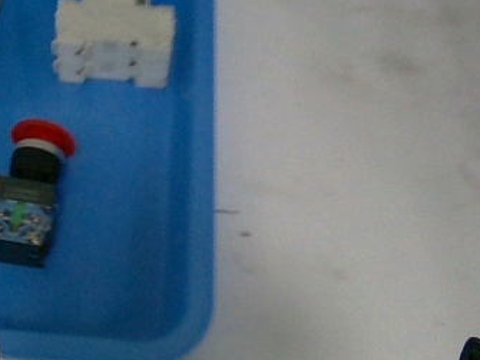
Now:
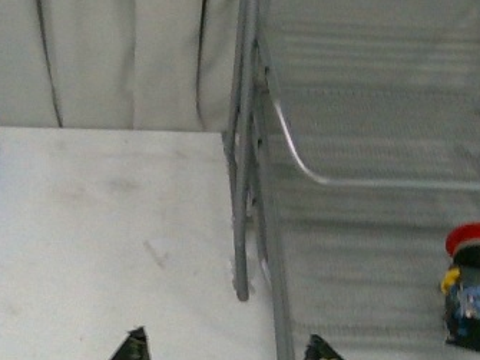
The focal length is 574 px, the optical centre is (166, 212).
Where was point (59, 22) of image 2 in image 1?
out of view
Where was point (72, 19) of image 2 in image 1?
out of view
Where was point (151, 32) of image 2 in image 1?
out of view
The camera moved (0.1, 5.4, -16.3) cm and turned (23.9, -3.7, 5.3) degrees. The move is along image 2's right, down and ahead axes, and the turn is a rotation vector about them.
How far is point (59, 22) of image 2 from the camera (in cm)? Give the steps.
In image 1: out of view, so can't triangulate
Estimated depth ~ 58.6 cm
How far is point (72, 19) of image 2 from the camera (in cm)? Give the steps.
In image 1: out of view, so can't triangulate
Estimated depth ~ 58.7 cm
